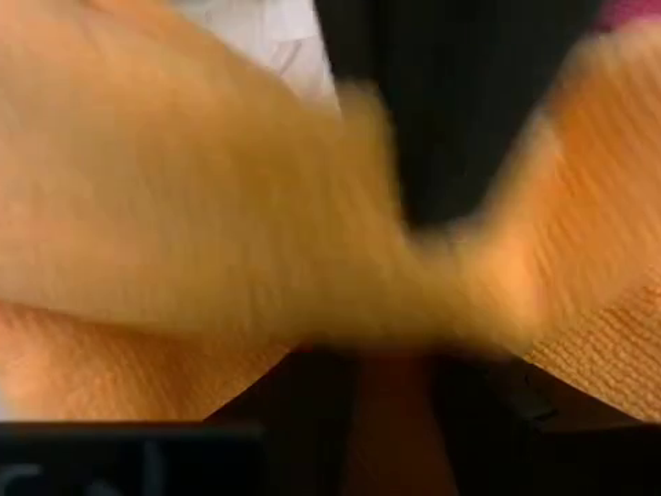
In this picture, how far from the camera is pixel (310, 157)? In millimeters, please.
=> About 73 mm
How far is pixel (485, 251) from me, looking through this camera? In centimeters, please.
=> About 7.6 cm
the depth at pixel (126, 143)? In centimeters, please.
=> About 8.2 cm
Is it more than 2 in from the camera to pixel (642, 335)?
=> Yep
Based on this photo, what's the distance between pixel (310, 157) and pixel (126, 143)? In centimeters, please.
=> About 3.5 cm
